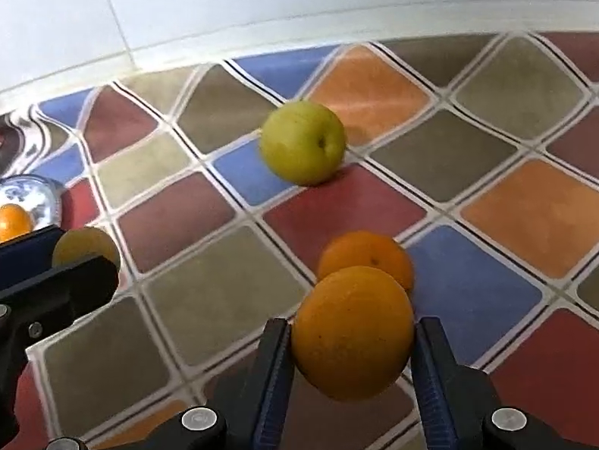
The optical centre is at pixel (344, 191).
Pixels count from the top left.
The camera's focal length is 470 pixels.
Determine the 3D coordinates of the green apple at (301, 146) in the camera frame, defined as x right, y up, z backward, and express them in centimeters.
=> -2.7, 3.2, -25.0
